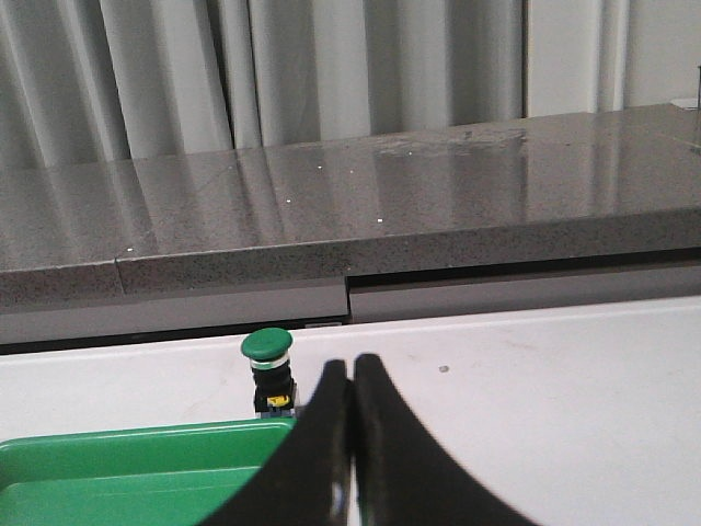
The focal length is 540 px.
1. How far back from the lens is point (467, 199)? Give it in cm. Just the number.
61.2
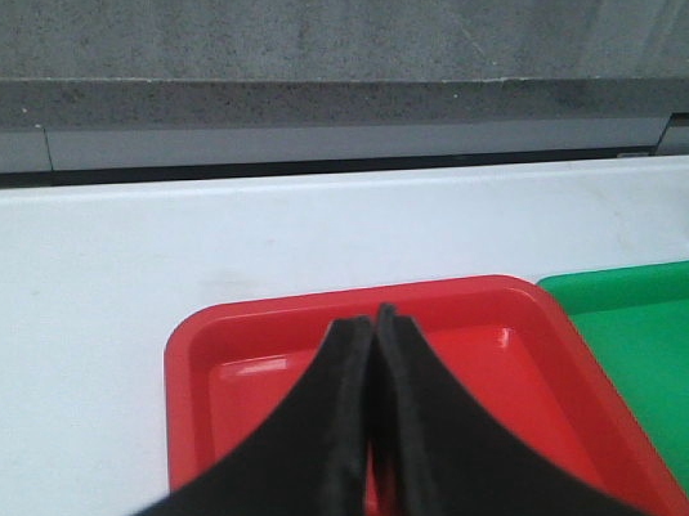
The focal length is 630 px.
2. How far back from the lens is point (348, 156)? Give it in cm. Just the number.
58.0
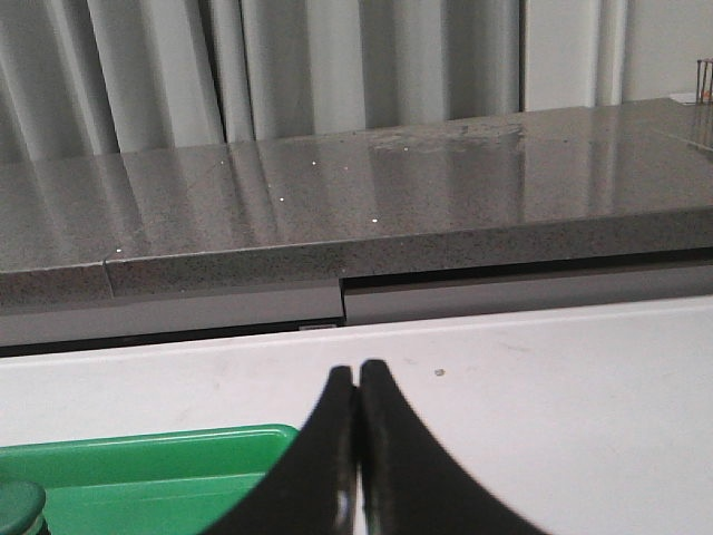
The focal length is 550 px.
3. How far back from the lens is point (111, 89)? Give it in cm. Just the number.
109.9
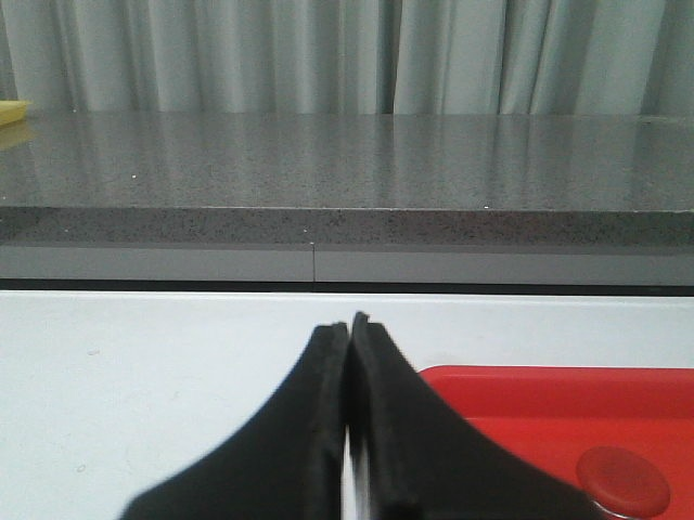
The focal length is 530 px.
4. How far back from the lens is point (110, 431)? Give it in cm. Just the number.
37.9
